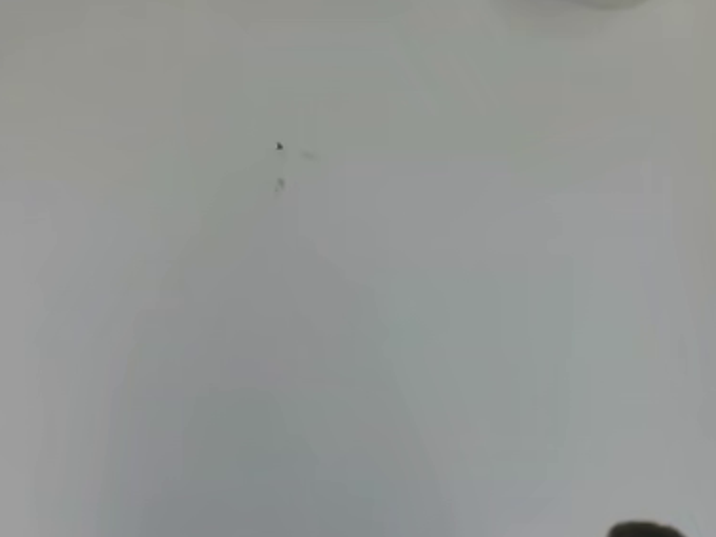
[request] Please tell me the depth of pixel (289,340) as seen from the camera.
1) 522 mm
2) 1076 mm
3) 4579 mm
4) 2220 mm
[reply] 1
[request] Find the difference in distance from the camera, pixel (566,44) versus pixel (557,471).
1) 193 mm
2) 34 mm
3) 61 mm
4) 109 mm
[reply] 4
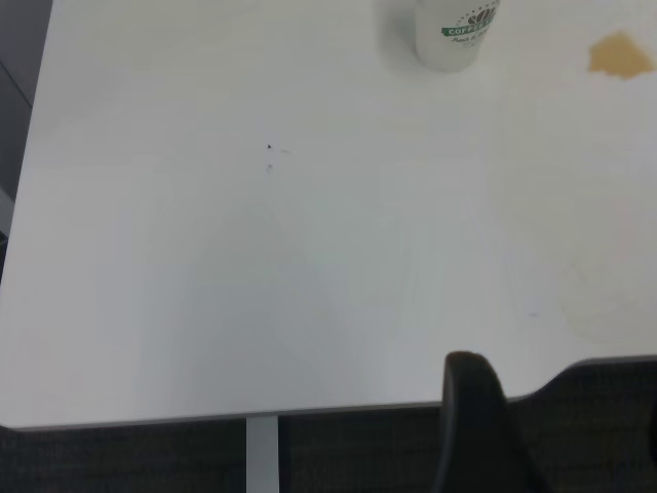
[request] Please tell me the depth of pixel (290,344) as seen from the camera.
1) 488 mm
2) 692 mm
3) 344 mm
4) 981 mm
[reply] 1
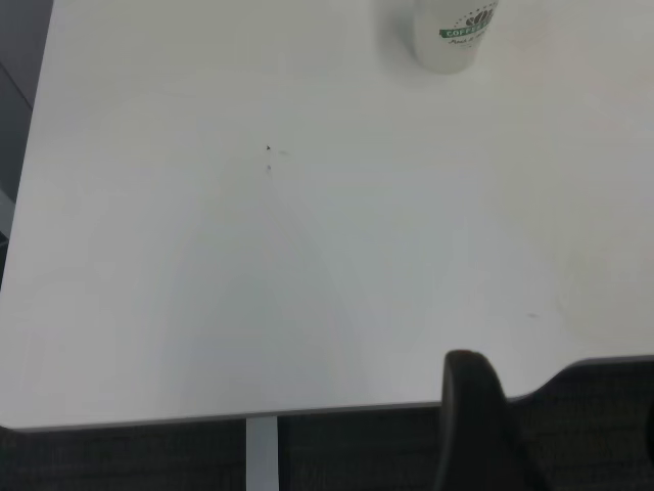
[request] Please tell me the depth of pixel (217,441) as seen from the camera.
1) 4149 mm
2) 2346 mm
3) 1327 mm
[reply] 3
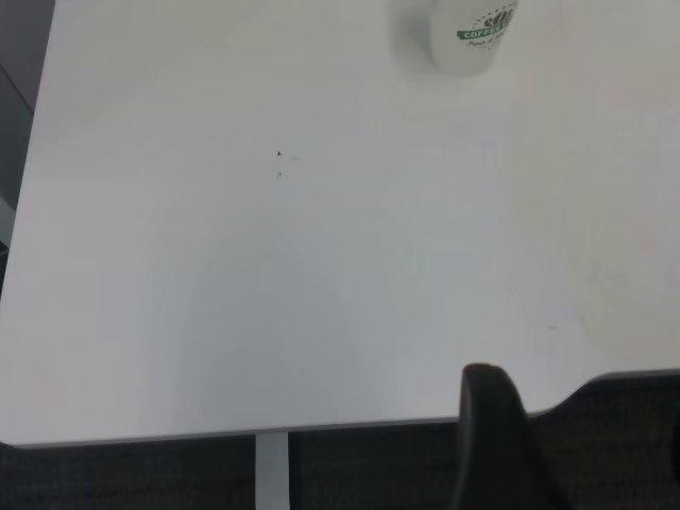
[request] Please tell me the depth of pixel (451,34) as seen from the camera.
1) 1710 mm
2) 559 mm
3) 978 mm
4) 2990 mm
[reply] 2
